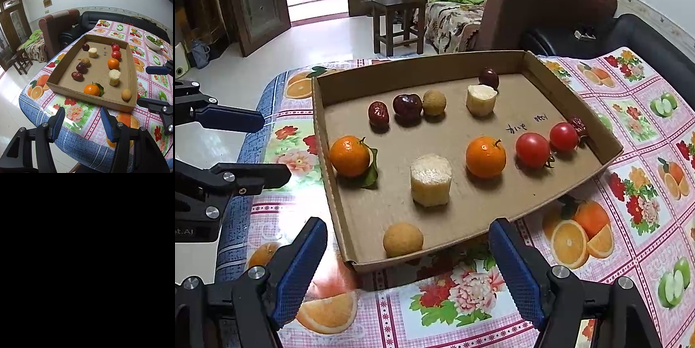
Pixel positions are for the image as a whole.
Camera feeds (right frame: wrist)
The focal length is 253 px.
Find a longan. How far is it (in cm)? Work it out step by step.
Location: (403, 239)
Opposite edges: (383, 243), (423, 233)
Apparent size = √((423 - 383)² + (243 - 233)²) = 41 px
True size ≈ 2.8 cm
Depth = focal length × true size / apparent size = 253 × 2.8 / 41 = 17.3 cm
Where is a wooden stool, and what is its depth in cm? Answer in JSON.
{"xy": [399, 1], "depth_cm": 168.6}
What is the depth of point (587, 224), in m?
0.190
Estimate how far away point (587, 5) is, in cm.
106.3
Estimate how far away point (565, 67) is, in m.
0.377
